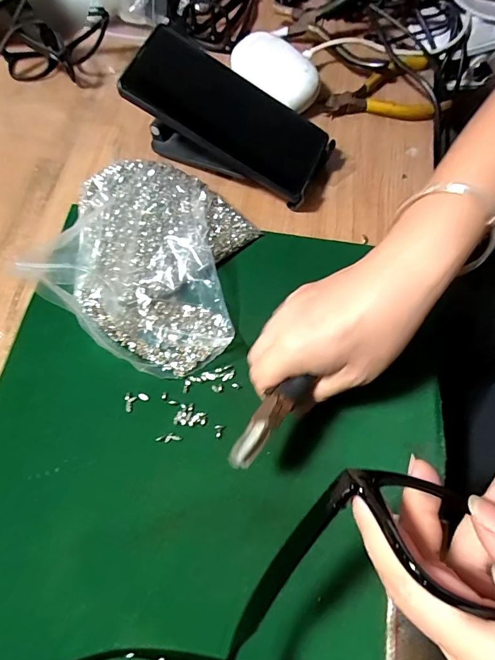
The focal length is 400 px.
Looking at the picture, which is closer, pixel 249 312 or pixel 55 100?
pixel 249 312

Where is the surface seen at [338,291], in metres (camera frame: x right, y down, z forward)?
(0.051, -0.021, 0.226)

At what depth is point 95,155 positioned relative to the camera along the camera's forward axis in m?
0.382

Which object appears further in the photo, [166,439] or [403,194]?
[403,194]

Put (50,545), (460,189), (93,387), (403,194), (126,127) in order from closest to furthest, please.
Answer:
(460,189)
(50,545)
(93,387)
(403,194)
(126,127)

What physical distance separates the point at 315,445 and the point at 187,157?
27.1cm

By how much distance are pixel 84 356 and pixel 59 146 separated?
222 mm

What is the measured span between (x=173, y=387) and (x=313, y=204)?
0.198m

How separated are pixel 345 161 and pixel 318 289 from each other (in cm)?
19.6

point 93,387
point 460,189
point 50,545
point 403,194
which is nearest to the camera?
point 460,189

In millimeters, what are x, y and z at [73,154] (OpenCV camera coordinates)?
(-166, -166, 384)

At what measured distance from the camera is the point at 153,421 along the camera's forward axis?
27.6cm

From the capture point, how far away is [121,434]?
27.1cm

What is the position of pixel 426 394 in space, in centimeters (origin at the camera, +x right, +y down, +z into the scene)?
(12.6, 4.5, 28.4)

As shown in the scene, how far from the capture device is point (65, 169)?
0.375m

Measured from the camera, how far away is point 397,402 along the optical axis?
0.925 ft

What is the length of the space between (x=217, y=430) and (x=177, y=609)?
0.353ft

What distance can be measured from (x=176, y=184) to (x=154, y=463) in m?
0.214

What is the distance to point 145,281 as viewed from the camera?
30.3cm

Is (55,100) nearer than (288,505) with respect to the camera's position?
No

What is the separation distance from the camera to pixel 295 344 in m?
0.220

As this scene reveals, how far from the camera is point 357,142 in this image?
1.257ft

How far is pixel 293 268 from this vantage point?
328mm
